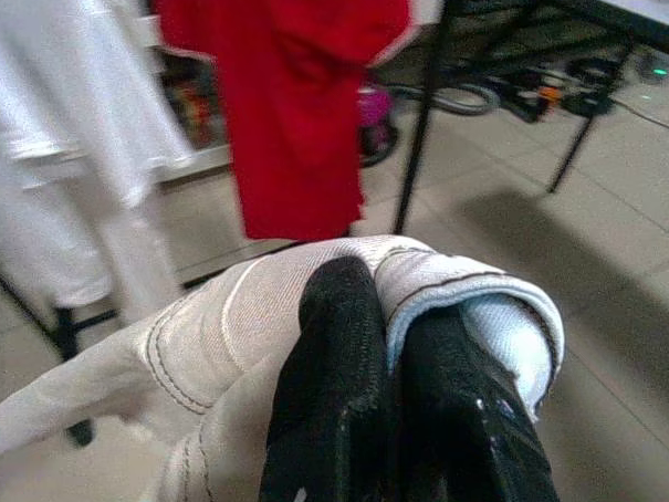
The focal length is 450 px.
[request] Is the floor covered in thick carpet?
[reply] No, the floor is tiled.
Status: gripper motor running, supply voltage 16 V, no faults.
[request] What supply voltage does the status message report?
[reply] 16 V
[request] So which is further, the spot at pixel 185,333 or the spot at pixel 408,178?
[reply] spot at pixel 408,178
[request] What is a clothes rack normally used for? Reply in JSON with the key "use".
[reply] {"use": "hanging clothes"}
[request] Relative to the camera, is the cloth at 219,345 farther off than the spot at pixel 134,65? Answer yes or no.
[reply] no
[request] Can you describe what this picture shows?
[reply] A dark gripper is holding a pale piece of stitched fabric in front of hanging red and white garments, with dark metal legs and assorted items in the background.
